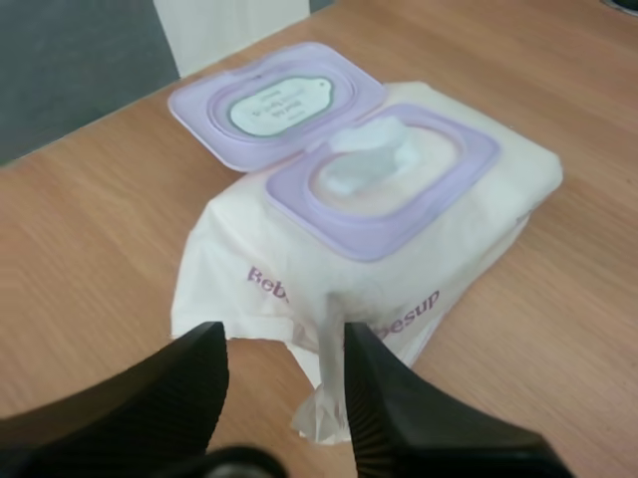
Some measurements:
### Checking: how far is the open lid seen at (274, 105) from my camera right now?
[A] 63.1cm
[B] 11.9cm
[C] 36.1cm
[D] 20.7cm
[D] 20.7cm

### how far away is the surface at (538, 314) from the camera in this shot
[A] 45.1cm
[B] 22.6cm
[B] 22.6cm

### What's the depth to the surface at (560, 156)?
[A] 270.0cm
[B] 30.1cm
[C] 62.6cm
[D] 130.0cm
[B] 30.1cm

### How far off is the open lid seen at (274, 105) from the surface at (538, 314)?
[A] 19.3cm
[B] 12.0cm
[A] 19.3cm

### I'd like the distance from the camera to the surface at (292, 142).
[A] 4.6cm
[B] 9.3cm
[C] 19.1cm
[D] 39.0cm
[C] 19.1cm

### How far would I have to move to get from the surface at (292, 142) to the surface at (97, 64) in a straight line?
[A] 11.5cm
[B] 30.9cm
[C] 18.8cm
[C] 18.8cm

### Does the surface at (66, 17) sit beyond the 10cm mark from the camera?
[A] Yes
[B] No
[A] Yes

